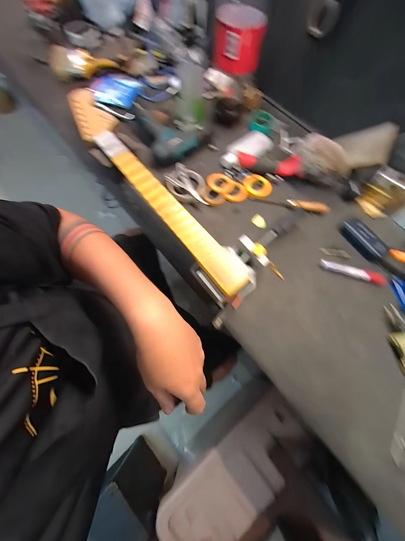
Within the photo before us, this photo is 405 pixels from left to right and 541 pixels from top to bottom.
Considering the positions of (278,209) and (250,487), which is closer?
(278,209)

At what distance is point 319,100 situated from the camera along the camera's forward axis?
52.8cm

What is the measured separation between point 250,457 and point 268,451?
0.060 metres

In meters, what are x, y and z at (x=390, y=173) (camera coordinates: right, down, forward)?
(0.439, -0.226, 0.452)

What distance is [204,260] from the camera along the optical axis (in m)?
0.370

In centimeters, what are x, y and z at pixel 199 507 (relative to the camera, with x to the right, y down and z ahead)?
(-0.8, 71.3, 58.1)

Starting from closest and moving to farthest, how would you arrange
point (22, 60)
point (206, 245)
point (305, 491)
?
point (206, 245)
point (305, 491)
point (22, 60)

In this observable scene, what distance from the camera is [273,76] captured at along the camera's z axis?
1.794 feet

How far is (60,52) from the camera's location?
66.7 centimetres

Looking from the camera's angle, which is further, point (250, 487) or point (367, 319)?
point (250, 487)

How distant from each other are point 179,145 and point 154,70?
14.43 inches

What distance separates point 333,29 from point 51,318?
0.783 m

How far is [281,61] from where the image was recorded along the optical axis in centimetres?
51.7

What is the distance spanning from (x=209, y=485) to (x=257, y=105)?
116.8 cm

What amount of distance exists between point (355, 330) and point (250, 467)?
1.863 ft

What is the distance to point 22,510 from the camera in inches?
6.36

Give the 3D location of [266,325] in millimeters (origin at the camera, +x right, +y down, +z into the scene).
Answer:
(130, 111, 391)

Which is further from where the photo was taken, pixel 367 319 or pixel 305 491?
pixel 305 491

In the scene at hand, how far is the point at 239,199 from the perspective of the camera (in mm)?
482

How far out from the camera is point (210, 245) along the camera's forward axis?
379 mm

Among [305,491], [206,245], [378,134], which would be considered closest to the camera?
[206,245]

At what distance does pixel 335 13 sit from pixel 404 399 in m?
0.779

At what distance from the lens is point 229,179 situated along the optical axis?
49.6 cm
